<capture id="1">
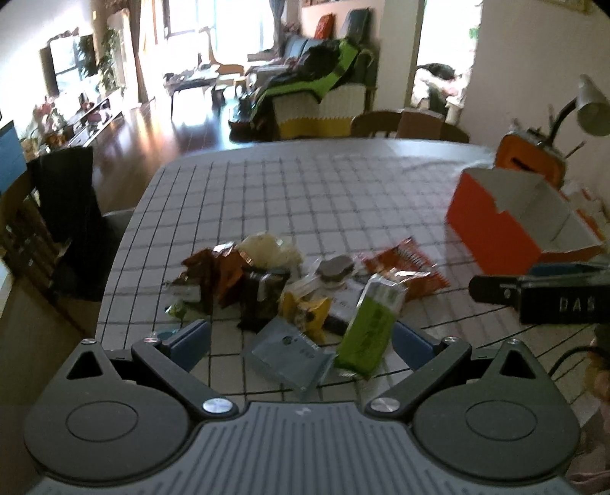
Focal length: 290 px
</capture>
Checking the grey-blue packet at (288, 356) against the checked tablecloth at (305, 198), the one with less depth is the grey-blue packet.
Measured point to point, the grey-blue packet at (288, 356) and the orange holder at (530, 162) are 27.1 in apart.
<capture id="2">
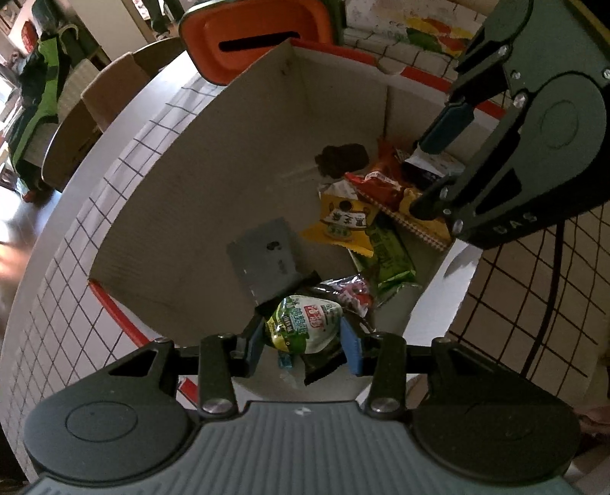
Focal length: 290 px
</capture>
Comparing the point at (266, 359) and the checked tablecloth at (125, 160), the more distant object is the checked tablecloth at (125, 160).
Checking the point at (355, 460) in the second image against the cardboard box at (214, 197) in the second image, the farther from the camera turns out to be the cardboard box at (214, 197) in the second image.
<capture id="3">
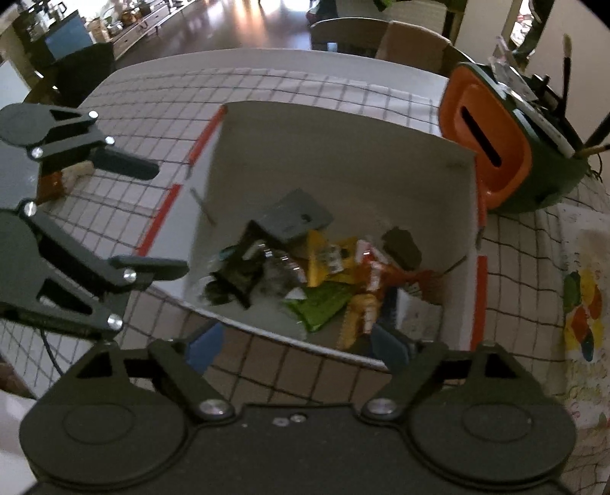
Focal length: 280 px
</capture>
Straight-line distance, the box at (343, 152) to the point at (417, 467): 12.0 in.
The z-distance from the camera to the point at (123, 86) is 19.6 in.
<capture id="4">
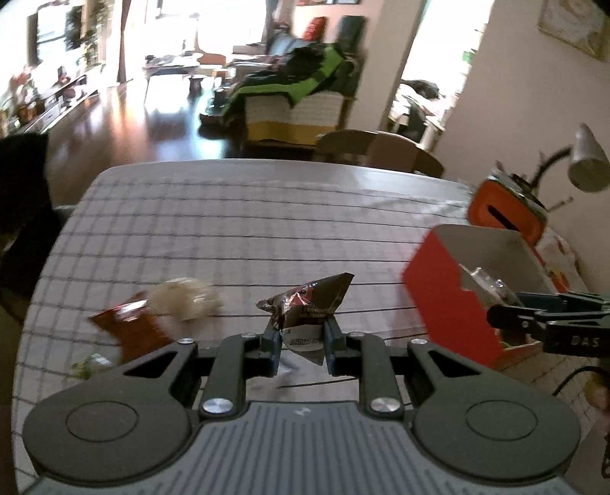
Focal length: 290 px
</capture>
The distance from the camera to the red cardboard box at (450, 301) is 13.2 in.
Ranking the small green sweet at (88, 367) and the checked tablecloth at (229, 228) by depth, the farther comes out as the checked tablecloth.
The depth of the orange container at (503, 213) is 20.3 in.
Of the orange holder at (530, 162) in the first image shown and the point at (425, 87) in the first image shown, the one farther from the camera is the point at (425, 87) in the first image shown.
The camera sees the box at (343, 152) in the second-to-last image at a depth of 11.8 in.
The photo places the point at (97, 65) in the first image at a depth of 100.6 in.
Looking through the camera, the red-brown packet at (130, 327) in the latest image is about 9.7 in away.
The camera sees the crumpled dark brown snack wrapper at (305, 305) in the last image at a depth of 5.5 in.
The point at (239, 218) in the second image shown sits 10.9 in from the camera.
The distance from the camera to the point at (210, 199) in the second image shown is 9.9 in.
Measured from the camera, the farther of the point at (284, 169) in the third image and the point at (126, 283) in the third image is the point at (284, 169) in the third image.
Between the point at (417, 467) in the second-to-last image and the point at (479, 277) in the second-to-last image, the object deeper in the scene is the point at (479, 277) in the second-to-last image.
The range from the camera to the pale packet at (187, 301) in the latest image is 11.4 in.
